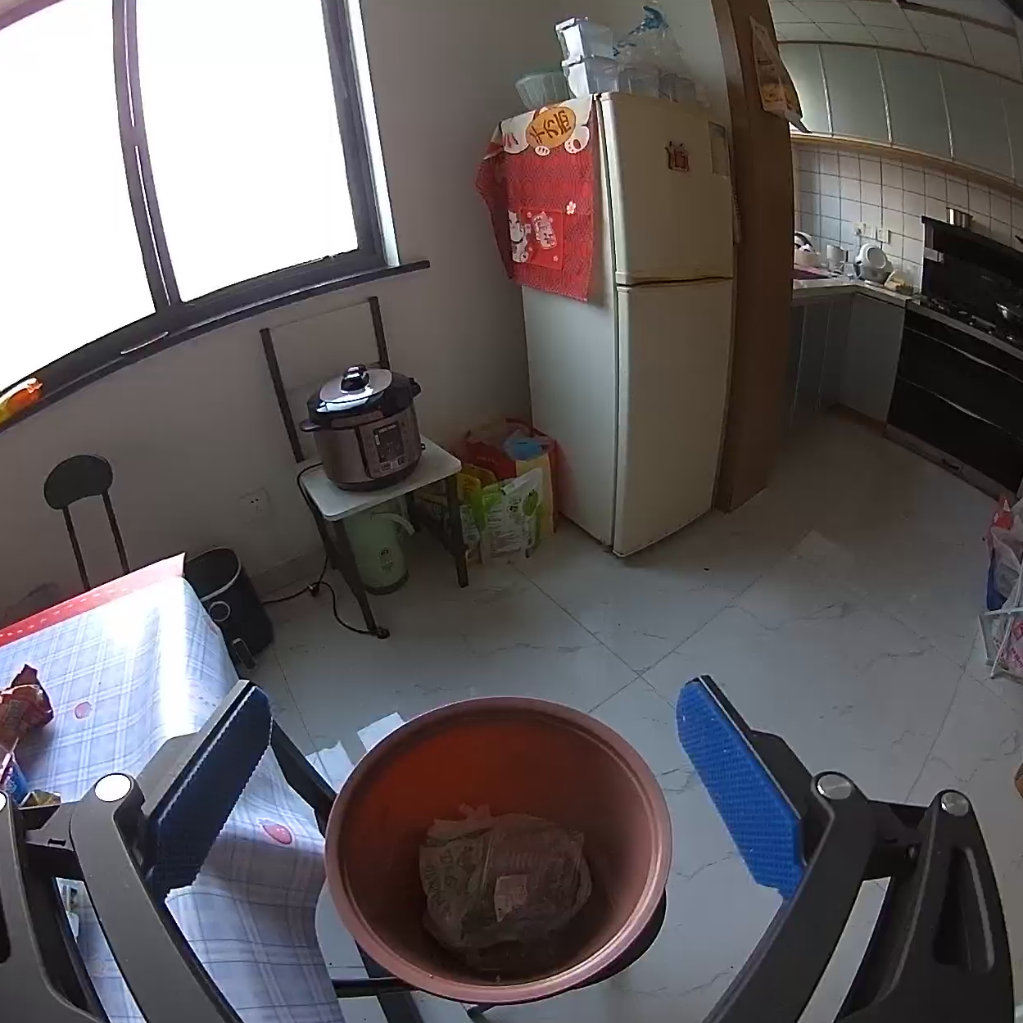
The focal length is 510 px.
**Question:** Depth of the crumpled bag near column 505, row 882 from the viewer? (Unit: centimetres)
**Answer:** approx. 43.2 cm

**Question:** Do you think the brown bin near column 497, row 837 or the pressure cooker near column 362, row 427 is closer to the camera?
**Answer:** the brown bin

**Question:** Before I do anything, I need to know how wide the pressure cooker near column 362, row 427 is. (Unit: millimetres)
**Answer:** approx. 291 mm

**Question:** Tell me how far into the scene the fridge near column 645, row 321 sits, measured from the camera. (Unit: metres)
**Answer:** approx. 1.153 m

